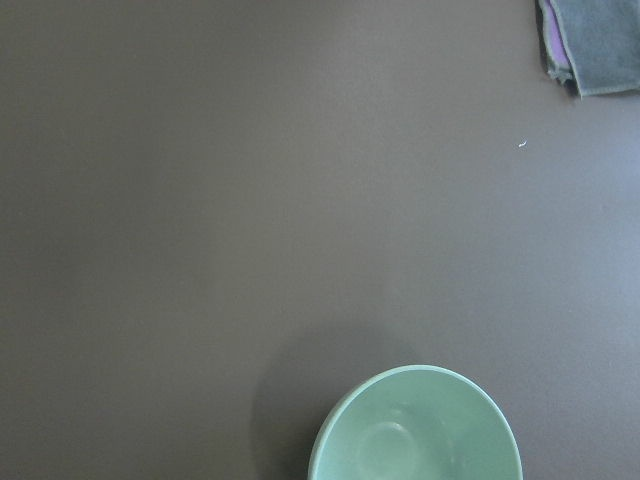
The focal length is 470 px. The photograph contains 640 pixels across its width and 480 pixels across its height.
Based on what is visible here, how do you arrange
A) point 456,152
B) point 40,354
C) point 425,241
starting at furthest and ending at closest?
point 456,152, point 425,241, point 40,354

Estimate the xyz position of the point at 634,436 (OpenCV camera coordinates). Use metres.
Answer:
(0.258, 0.159, 0.379)

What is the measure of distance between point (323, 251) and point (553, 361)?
0.681 feet

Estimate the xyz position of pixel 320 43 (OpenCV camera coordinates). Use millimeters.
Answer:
(0, -158, 368)

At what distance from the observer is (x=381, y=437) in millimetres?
314

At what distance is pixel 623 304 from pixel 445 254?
0.177 m

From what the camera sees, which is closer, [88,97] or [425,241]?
[88,97]

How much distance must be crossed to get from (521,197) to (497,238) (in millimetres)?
46

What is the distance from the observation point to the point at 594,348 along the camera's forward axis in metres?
0.385

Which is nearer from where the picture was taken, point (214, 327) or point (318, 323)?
point (214, 327)

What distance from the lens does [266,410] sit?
11.89 inches

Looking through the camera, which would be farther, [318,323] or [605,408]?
[605,408]

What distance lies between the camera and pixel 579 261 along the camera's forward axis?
15.68 inches

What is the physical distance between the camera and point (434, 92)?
0.390 meters

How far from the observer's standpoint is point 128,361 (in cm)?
28.5

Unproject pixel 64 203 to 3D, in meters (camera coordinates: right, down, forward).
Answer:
(-0.161, -0.025, 0.292)

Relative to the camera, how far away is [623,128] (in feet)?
1.461

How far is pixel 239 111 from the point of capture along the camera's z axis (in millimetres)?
337

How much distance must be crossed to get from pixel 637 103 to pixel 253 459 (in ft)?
1.570

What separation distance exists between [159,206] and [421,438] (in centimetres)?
23.7

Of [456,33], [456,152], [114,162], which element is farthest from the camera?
[456,33]

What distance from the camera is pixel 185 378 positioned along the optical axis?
292mm

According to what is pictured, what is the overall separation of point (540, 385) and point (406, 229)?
0.531ft
